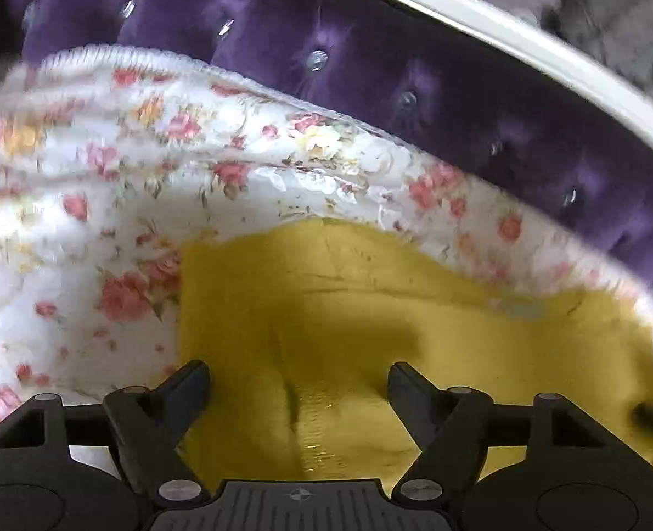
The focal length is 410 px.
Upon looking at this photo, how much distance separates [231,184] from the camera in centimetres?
22.8

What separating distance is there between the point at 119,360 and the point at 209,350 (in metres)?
0.037

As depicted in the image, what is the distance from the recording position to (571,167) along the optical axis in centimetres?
34.4

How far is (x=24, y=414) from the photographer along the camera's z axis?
2.82 inches

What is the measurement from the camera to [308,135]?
11.22 inches

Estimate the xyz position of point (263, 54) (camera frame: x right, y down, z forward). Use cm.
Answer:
(-5.5, -19.4, 33.6)

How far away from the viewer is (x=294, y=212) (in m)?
0.232

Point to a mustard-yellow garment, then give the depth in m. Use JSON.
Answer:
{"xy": [359, 316], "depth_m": 0.187}

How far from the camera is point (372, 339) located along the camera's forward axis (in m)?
0.181

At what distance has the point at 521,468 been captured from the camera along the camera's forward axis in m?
0.063

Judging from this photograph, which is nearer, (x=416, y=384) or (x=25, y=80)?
(x=416, y=384)

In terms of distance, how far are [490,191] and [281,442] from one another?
265 mm

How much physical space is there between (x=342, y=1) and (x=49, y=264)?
319mm

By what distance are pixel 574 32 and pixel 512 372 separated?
367 mm

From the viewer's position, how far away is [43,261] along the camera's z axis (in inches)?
5.99

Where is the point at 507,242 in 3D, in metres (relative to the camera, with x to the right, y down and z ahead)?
(0.149, -0.019, 0.312)

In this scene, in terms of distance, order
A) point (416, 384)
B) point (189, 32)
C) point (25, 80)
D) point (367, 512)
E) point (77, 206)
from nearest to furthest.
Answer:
point (367, 512), point (416, 384), point (77, 206), point (25, 80), point (189, 32)

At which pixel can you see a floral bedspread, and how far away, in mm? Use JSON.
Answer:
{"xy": [30, 217], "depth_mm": 161}

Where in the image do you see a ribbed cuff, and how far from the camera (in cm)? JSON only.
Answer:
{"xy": [321, 431], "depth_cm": 14.2}

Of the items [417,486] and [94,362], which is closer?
[417,486]
